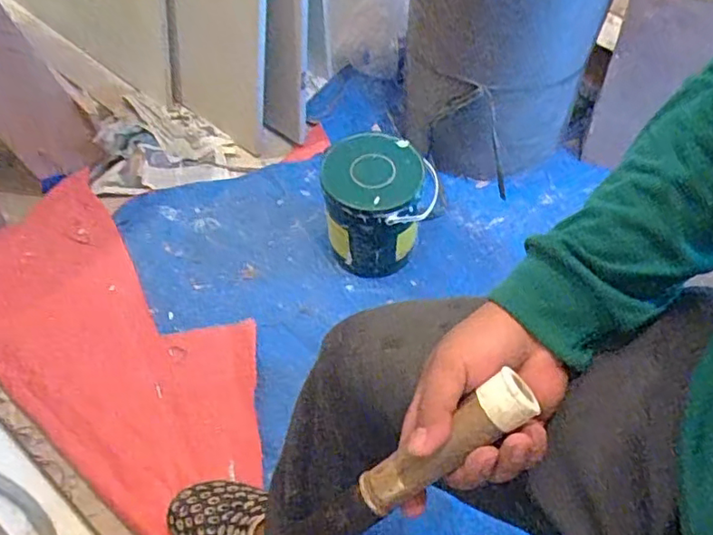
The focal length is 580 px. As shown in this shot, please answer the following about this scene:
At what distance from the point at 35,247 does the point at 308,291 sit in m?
0.523

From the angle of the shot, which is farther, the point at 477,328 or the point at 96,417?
the point at 96,417

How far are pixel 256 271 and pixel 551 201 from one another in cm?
60.7

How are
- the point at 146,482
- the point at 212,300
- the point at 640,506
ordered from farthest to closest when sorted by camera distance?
the point at 212,300, the point at 146,482, the point at 640,506

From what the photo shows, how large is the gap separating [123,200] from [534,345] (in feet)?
3.441

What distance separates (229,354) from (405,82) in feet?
2.223

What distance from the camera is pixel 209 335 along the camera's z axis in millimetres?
1045

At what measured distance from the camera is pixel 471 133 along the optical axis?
110.7 cm

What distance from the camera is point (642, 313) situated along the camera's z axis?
1.227 ft

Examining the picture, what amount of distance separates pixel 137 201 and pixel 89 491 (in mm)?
572

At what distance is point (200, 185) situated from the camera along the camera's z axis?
4.111 feet

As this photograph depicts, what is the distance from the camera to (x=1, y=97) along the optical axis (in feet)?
3.562

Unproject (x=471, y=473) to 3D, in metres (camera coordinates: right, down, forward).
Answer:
(0.072, 0.130, 0.362)

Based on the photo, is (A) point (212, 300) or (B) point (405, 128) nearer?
(A) point (212, 300)

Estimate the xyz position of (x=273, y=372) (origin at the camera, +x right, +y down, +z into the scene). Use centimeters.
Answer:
(-14.0, 17.8, 100.6)

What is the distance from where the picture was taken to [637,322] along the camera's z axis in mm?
376

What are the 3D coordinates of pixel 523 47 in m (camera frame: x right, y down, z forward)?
(0.277, -0.365, 0.947)

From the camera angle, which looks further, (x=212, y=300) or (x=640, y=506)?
(x=212, y=300)

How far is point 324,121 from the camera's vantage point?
130.2 centimetres

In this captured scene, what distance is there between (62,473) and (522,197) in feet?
3.140

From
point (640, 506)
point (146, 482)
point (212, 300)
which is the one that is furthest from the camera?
point (212, 300)

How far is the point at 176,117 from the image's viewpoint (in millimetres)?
1344

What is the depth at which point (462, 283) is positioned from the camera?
1.116 meters
